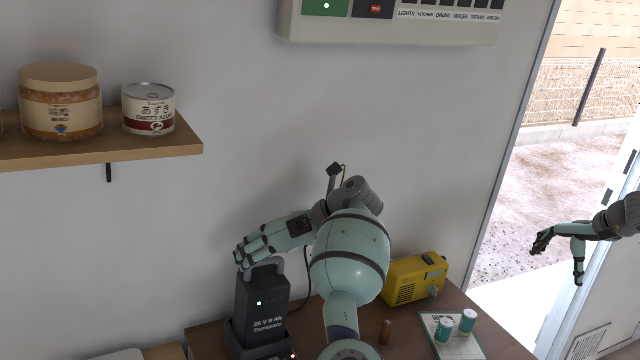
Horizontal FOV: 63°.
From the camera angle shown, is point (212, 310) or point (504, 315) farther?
point (504, 315)

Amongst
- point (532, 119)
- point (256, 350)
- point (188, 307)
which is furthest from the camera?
point (532, 119)

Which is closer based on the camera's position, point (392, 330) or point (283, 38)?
point (283, 38)

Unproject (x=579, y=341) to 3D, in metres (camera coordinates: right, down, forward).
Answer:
(1.151, 0.716, 2.310)

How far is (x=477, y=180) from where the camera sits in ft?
4.695

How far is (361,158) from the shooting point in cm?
118.2

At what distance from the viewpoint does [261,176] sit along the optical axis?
106.9 cm

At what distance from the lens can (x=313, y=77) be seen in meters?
1.022

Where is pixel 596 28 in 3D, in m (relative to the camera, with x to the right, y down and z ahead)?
(3.030, -1.660, 5.707)

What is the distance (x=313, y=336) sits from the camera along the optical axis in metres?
1.175

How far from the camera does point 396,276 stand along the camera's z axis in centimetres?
126.1

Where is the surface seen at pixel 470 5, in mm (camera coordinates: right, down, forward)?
(300, -348, 1038)

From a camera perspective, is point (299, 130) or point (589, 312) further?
point (589, 312)

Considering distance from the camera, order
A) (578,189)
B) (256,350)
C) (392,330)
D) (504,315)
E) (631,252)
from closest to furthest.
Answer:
(256,350), (392,330), (631,252), (504,315), (578,189)

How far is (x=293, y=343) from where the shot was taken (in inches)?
45.17

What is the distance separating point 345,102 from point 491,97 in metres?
0.436

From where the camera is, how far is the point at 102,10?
78.6 cm

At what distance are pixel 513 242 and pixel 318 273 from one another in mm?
3242

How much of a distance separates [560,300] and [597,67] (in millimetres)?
4195

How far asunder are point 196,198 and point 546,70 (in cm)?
546.3

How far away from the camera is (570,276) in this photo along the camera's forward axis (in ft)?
7.173

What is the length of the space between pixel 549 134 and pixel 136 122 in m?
5.652

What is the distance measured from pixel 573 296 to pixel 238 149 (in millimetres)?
1768
